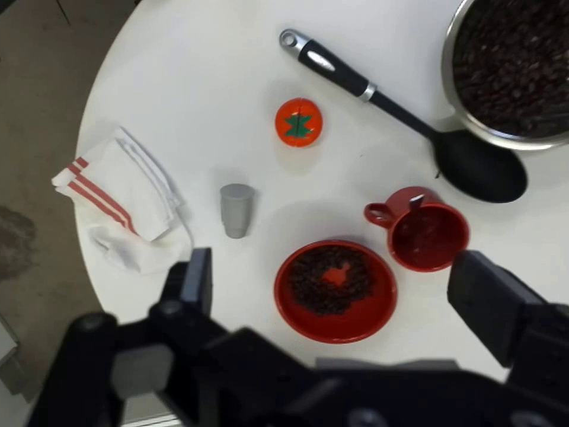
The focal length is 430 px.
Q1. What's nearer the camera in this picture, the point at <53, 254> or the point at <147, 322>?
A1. The point at <147, 322>.

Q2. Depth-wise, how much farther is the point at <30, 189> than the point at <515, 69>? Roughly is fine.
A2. Depth difference is 41 inches.

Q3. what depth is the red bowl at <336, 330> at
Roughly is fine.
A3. The red bowl at <336, 330> sits about 24 inches away.

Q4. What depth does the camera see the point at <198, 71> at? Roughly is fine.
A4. It's roughly 22 inches from the lens.

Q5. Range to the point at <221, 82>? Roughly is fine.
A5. Around 22 inches.

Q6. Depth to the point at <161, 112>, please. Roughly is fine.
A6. That's 23 inches.

